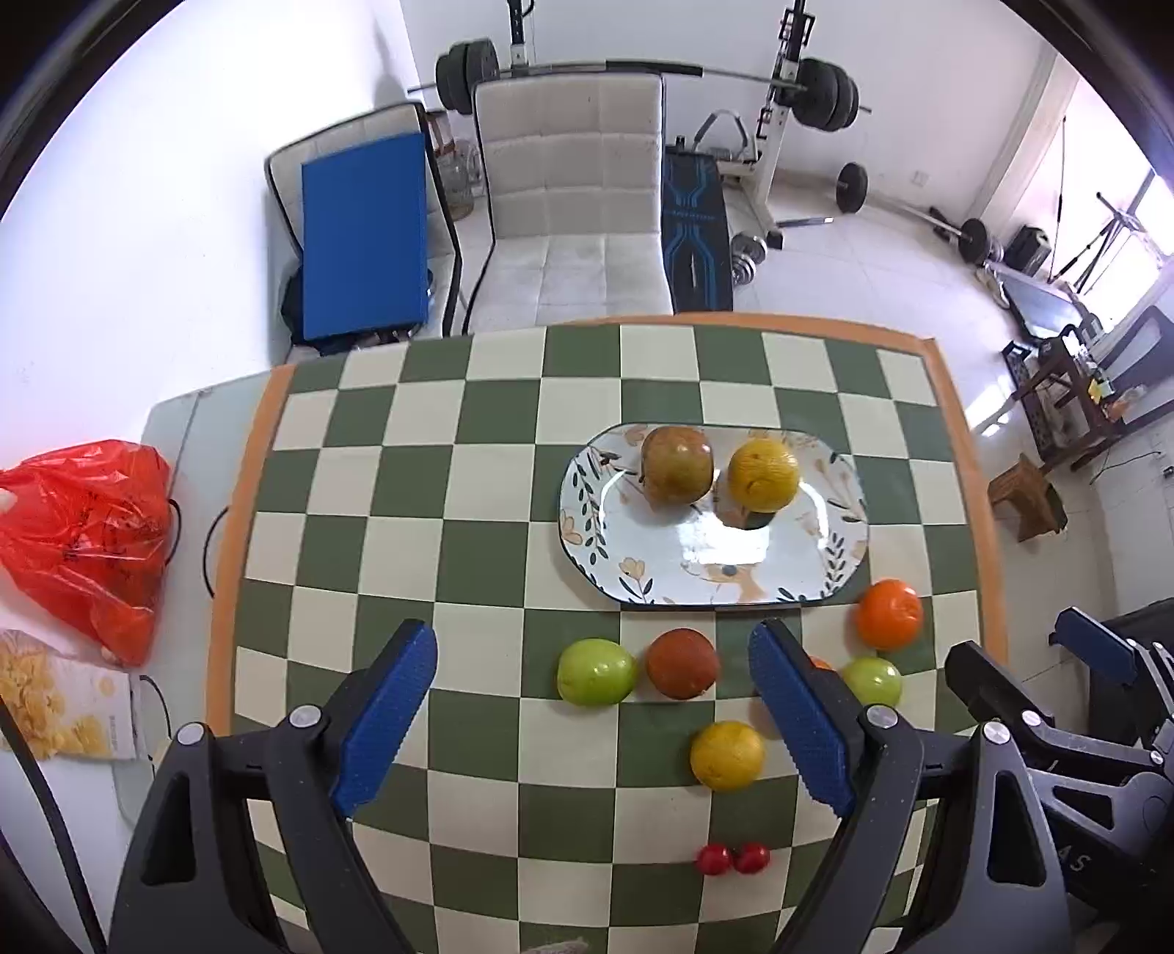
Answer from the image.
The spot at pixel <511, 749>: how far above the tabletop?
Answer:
0.0 cm.
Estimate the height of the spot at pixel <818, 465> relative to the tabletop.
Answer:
1.7 cm.
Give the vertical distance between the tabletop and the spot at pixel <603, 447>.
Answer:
2.3 cm.
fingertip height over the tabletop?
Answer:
23.9 cm.
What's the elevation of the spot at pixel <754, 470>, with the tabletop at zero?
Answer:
6.2 cm.
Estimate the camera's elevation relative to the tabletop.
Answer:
37.3 cm.
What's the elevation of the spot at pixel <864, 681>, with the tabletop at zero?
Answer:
4.0 cm.
